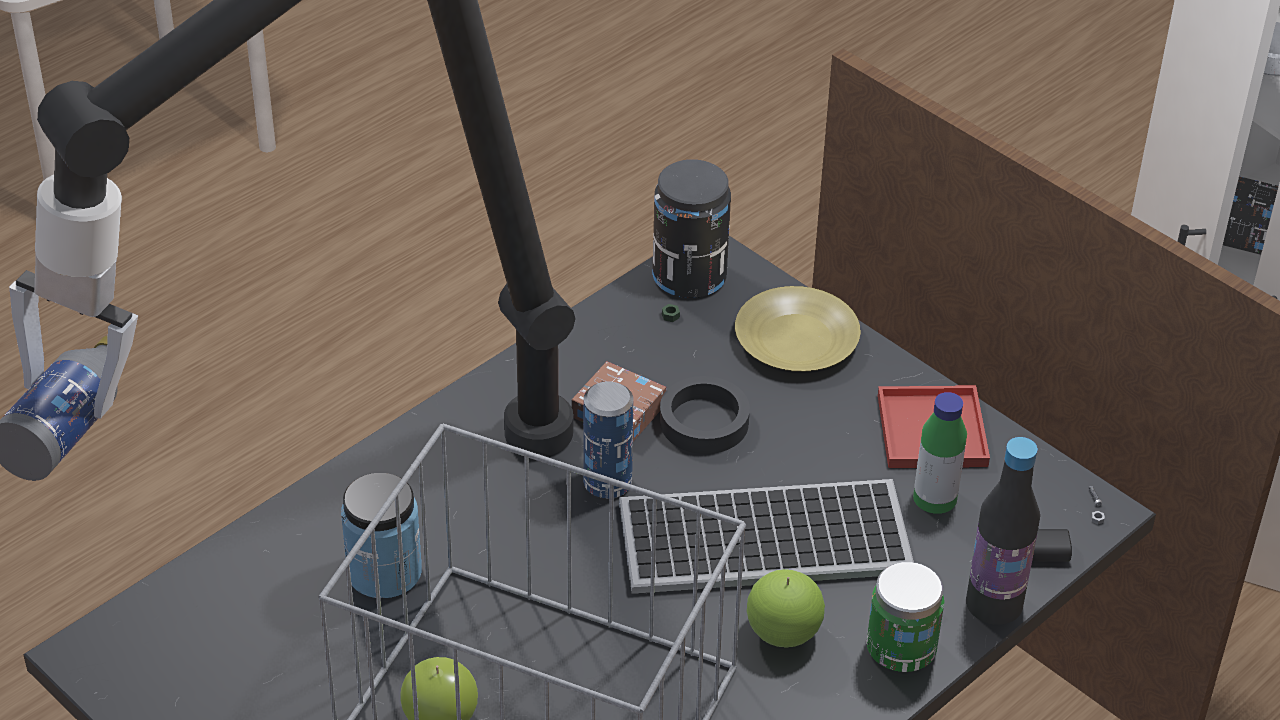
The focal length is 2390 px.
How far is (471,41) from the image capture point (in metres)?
2.239

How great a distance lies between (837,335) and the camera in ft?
9.172

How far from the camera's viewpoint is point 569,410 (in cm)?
265.8

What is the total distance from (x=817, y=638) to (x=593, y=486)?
30.6 centimetres

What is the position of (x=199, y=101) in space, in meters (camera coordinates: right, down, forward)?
(-0.769, -0.451, 4.178)

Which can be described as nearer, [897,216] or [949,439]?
[949,439]

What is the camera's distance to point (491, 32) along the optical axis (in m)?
4.342

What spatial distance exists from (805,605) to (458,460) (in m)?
0.456

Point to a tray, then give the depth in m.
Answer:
(911,416), 2.706 m

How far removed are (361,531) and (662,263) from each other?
57.8cm

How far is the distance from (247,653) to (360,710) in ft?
0.470

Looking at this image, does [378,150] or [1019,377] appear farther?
[378,150]

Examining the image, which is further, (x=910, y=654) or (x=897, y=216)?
(x=897, y=216)

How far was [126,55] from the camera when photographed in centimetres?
427.3

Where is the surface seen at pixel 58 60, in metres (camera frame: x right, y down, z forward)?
(-1.035, -0.533, 4.259)

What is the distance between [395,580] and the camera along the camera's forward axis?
2.478 meters

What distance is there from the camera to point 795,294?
9.301ft

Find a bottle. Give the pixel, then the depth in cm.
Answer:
(52, 414), 220.6 cm

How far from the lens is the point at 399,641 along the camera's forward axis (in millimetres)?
2450
